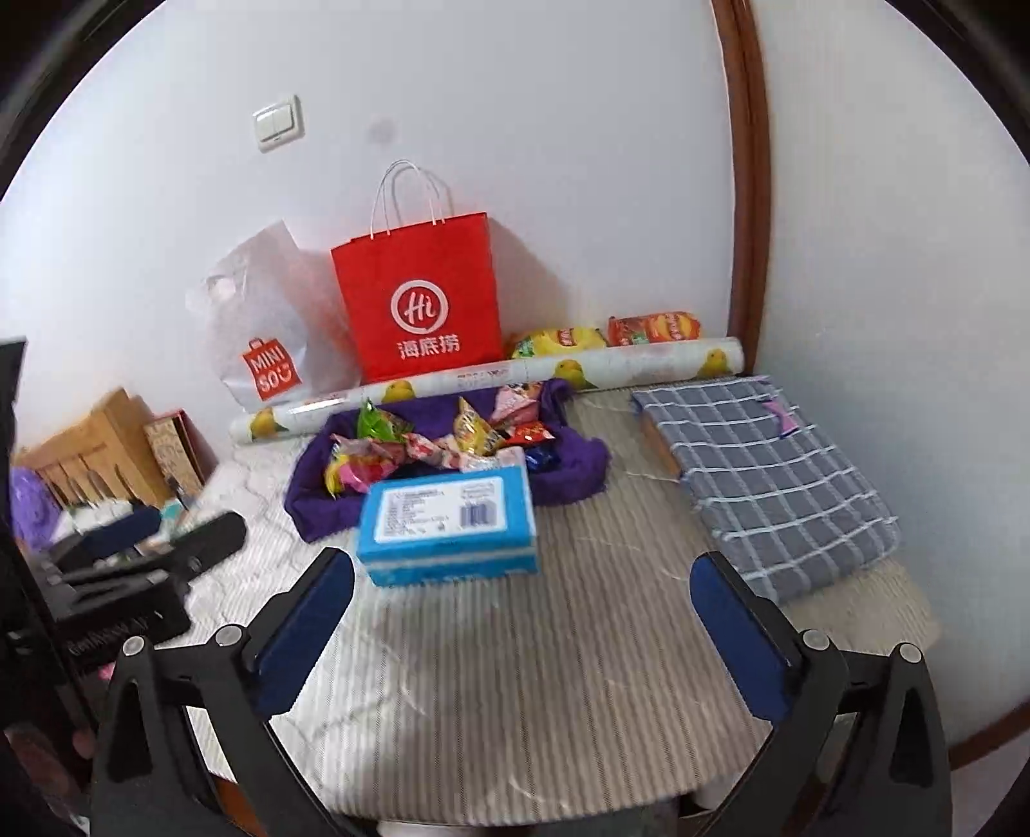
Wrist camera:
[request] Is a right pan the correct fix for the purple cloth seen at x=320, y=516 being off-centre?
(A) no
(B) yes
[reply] A
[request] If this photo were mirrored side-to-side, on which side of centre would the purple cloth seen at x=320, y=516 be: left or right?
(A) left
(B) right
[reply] B
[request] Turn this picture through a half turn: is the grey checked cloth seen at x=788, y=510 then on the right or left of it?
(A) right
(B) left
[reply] B
